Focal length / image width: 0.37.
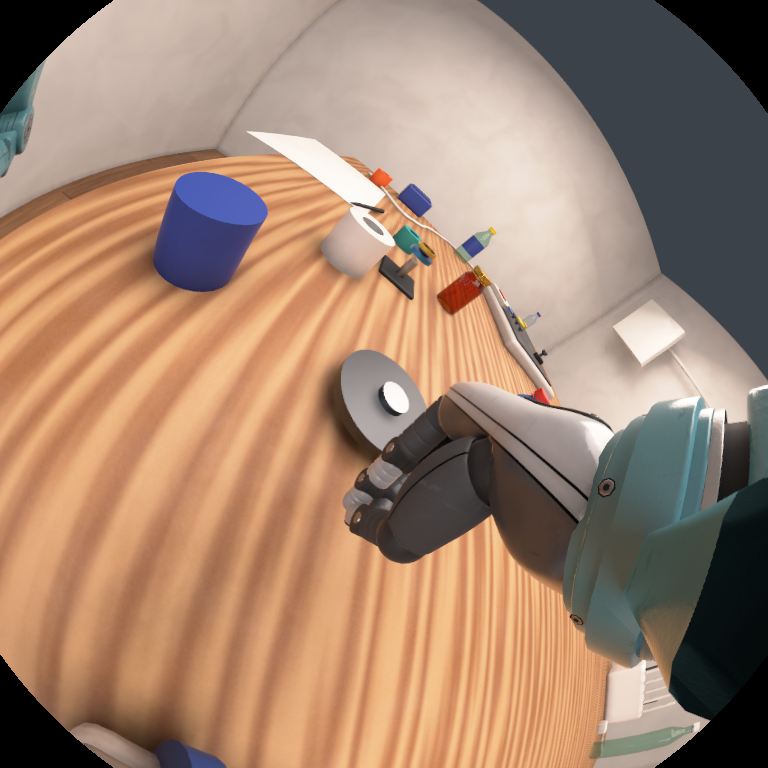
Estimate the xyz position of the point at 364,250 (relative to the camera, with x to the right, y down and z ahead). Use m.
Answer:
(-0.028, -0.190, 0.373)

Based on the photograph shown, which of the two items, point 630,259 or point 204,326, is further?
point 630,259

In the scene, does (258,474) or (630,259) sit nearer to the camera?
(258,474)

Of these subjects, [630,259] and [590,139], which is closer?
[590,139]

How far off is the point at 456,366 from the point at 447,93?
2369 millimetres

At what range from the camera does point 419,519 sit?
0.277ft

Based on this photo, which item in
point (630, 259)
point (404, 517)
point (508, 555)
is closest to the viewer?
point (404, 517)

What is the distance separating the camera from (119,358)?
0.132 m

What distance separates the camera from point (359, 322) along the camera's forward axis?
0.361 metres

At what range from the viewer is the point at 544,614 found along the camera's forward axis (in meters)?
0.320

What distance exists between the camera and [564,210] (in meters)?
1.829

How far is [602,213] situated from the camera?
173.2 cm

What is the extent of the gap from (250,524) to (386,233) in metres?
0.426

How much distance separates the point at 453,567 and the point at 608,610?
0.910ft

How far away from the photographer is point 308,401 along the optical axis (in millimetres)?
239

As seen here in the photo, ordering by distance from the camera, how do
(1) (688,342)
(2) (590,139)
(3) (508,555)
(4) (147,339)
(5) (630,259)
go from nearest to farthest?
(4) (147,339)
(3) (508,555)
(2) (590,139)
(1) (688,342)
(5) (630,259)

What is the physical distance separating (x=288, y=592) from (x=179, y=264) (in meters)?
0.256

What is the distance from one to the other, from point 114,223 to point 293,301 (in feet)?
0.731

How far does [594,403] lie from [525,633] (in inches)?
100.29

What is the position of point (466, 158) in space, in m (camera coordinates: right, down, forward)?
(0.663, -1.813, 1.702)

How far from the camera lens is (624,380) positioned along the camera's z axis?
1938 mm

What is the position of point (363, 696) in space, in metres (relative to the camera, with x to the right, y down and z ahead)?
(-0.015, 0.230, 0.115)

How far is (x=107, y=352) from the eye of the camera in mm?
125
